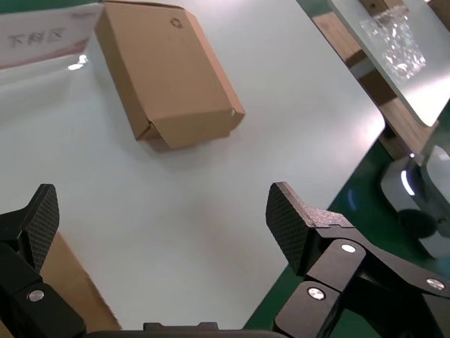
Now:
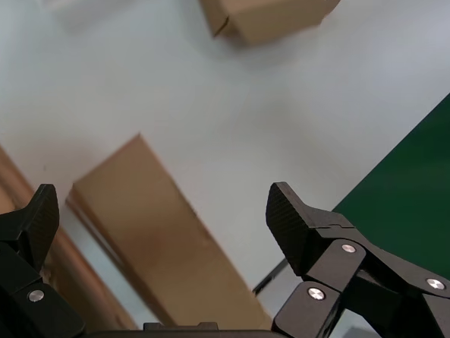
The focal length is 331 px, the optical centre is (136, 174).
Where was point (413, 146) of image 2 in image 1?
hidden
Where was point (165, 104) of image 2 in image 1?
[88, 200]
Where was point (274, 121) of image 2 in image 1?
[196, 221]
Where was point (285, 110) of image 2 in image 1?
[205, 210]
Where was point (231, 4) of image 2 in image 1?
[153, 112]
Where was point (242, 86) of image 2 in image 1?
[164, 186]
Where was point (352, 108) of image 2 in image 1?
[262, 210]
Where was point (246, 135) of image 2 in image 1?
[170, 234]
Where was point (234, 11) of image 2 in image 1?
[156, 118]
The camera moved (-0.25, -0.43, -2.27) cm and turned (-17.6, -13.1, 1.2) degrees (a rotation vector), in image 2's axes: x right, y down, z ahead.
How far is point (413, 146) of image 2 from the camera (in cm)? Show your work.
In image 1: hidden, so can't triangulate
Estimated depth ≈ 125.5 cm
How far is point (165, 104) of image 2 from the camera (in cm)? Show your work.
In image 1: (88, 200)
Lens distortion: small
With the camera's turn undone = (88, 200) rotated by (17.6, 13.1, -1.2) degrees = (164, 97)
Shift in y = 97 - 104 = -7 px, too small to triangulate
Estimated depth ≈ 46.5 cm
